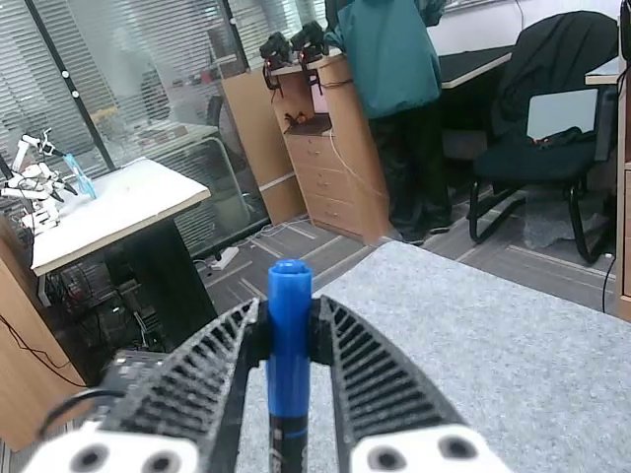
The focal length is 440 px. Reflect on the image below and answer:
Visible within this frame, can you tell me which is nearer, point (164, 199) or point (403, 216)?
point (164, 199)

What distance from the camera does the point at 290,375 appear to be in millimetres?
130

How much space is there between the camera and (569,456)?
38.4 centimetres

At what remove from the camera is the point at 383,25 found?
1.518 meters

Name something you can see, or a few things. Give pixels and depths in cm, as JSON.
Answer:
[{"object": "blue pen", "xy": [291, 286], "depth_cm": 12.4}]

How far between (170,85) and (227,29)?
0.406 m

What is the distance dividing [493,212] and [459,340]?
1.550 metres

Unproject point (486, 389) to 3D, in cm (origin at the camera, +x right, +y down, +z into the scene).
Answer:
(16.7, 15.6, 45.6)

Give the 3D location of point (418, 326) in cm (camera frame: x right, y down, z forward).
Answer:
(11.9, 11.3, 55.8)

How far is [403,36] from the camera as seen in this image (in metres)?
1.519

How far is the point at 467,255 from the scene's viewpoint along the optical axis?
174.5 cm

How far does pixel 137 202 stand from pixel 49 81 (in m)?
1.104

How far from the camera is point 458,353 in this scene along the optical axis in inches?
19.90

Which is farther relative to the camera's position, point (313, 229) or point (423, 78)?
point (313, 229)

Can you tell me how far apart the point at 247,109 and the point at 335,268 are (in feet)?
3.214

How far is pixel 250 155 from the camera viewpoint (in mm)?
2403

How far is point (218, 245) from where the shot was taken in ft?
8.213

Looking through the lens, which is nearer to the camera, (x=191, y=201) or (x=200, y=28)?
(x=191, y=201)
